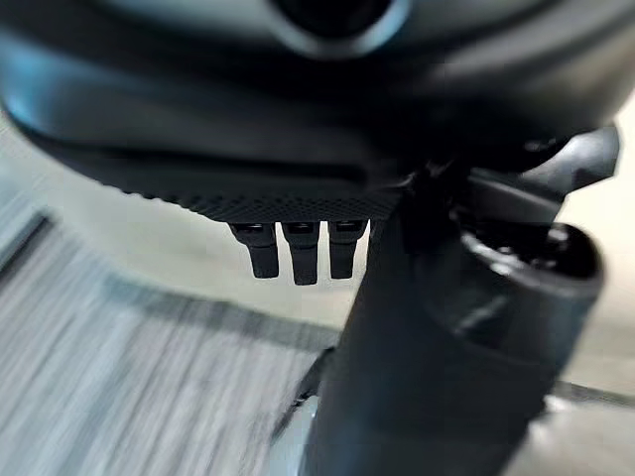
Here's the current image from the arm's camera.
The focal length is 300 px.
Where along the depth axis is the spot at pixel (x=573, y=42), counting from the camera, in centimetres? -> 4.0 cm.
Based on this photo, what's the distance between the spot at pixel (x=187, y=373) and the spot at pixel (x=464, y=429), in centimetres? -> 77.2 cm.
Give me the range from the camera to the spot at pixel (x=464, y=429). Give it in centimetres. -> 6.4 cm.
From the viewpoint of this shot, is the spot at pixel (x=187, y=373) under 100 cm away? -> Yes.
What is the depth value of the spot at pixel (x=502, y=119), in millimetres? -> 50 mm.
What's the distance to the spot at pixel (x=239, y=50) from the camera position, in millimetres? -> 43 mm.
